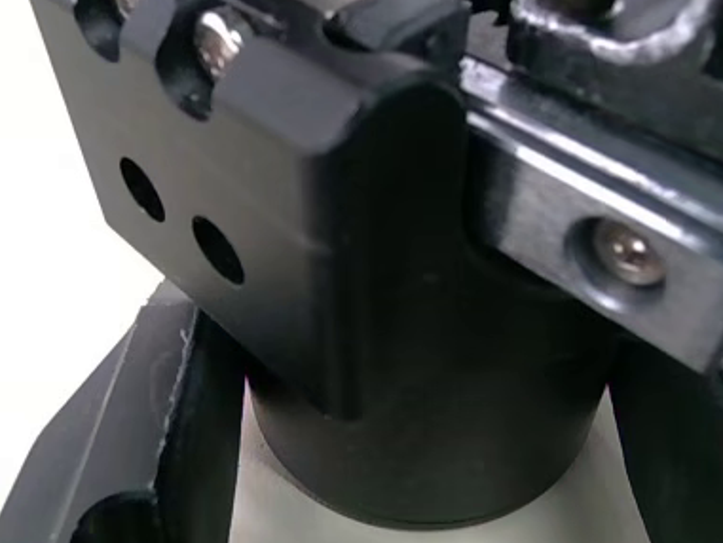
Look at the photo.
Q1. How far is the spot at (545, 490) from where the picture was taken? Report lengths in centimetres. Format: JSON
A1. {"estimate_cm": 9.2}

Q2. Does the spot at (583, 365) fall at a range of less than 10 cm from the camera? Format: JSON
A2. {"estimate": true}

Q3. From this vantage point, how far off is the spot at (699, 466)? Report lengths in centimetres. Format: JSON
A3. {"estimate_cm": 6.8}

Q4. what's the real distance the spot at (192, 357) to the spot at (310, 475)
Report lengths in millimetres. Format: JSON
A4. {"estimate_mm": 22}

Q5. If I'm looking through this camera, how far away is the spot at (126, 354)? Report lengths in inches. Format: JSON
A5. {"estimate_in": 2.6}

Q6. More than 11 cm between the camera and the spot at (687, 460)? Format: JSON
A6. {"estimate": false}

